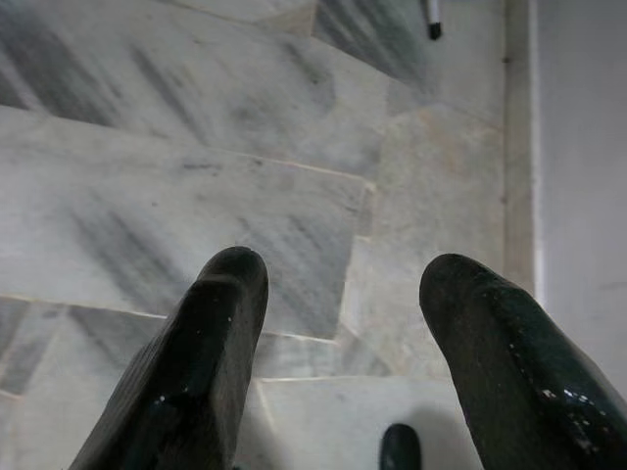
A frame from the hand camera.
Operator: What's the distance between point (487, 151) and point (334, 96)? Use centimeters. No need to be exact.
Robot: The distance is about 37cm.
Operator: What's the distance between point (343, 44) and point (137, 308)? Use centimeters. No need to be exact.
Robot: The distance is about 70cm.
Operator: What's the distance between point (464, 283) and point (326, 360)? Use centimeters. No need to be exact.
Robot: The distance is about 64cm.
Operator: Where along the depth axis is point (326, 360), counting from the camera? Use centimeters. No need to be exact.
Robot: It's roughly 69cm from the lens.
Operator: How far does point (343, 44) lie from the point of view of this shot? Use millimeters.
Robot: About 898mm.
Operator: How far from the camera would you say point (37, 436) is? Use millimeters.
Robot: Maybe 568mm.
